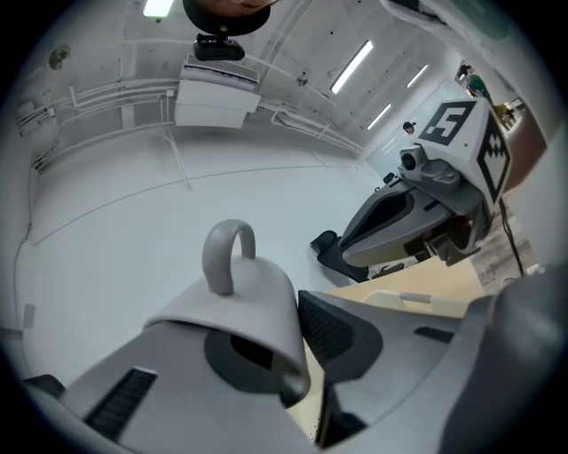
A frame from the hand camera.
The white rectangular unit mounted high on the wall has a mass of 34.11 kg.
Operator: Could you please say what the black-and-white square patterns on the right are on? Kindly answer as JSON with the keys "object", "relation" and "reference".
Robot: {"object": "black-and-white square patterns", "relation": "on", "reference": "white block attached to the other gripper"}
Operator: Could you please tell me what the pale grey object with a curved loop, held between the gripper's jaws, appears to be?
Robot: It appears to be a mug tipped over with its handle pointing up.
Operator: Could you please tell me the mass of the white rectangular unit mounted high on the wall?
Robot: The white rectangular unit has a mass of 34.11 kg.
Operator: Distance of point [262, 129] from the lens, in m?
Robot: Estimated at 2.26 m.
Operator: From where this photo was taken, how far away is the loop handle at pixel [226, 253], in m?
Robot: Depth: 0.07 m.
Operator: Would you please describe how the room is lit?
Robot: The room is lit by bright, elongated white ceiling lights.
